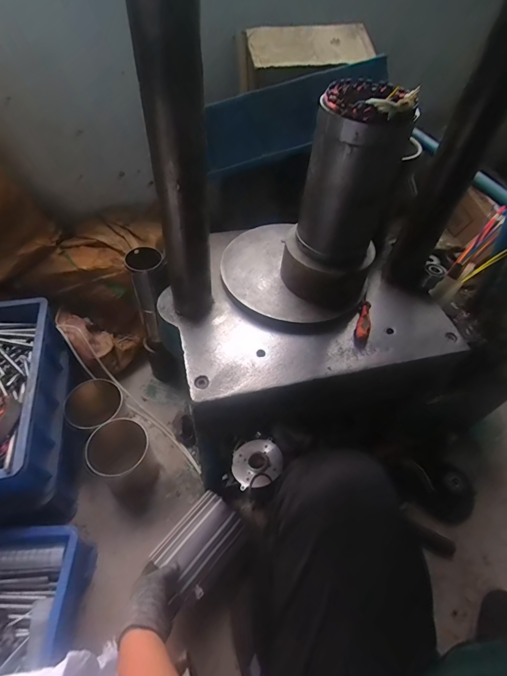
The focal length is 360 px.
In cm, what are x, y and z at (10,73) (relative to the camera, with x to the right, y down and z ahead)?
(-53.3, -58.0, 78.0)

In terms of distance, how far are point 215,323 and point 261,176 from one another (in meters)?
0.373

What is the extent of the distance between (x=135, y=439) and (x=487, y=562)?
834mm

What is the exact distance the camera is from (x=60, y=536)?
66.0 cm

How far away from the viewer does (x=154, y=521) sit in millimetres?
799

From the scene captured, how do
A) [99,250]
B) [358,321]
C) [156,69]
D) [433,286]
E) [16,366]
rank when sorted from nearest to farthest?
[156,69]
[358,321]
[433,286]
[16,366]
[99,250]

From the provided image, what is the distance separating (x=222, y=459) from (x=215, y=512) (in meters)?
0.155

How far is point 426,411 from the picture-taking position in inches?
32.43

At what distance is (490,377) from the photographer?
805 mm

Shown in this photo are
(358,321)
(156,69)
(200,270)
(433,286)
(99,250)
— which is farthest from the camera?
(99,250)

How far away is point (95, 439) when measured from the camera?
2.418ft

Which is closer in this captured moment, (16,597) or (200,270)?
(200,270)

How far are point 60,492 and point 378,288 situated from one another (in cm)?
82.5

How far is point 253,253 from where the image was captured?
0.671 m

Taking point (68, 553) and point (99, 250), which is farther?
point (99, 250)

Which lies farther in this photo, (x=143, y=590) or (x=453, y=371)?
(x=453, y=371)

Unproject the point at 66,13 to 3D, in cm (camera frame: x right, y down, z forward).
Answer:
(-37.3, -64.6, 70.8)

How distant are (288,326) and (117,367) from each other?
61.7 centimetres

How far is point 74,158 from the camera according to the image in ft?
3.090

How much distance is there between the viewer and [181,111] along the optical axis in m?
0.365

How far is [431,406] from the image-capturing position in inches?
32.12

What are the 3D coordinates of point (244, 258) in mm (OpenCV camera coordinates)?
(-17, -148, 660)

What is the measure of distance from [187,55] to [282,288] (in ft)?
1.163
